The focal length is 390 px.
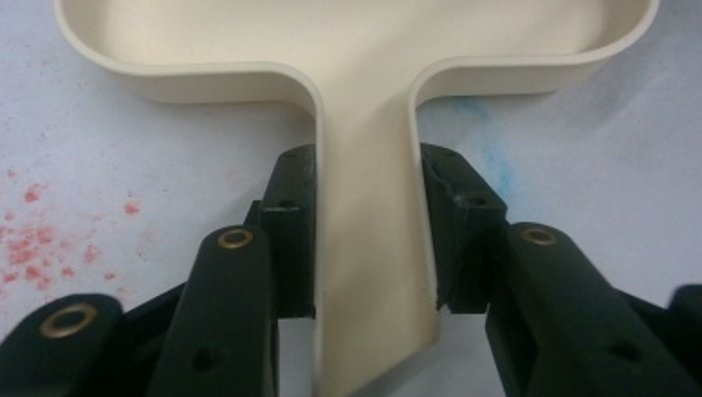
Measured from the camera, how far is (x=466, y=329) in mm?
111

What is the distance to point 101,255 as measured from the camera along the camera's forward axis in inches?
4.67

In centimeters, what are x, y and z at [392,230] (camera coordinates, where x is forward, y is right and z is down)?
(10.2, 1.1, 0.8)

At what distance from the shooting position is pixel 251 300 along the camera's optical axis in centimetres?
5.4

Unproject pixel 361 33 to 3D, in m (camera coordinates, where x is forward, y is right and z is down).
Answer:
(0.122, 0.003, -0.051)

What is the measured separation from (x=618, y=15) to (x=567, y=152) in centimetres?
4.3

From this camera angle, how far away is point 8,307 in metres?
0.115

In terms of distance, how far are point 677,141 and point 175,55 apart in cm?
16.2

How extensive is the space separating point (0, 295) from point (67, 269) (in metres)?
0.021

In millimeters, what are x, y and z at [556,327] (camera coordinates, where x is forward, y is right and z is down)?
(52, 27, 17)

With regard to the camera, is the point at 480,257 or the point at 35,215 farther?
the point at 35,215

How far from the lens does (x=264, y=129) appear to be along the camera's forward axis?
0.424 ft

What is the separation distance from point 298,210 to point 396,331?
0.043m

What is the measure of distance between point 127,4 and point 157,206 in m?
0.065

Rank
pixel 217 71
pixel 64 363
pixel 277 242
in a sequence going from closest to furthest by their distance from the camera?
pixel 64 363
pixel 277 242
pixel 217 71

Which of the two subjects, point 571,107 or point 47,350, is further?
point 571,107

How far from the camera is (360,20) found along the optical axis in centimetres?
12.5

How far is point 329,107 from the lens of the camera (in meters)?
0.113

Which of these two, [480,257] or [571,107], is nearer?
[480,257]

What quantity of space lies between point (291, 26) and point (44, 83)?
0.291 feet

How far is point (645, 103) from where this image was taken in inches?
5.17

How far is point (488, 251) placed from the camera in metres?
0.074

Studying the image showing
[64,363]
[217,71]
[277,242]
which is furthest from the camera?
[217,71]
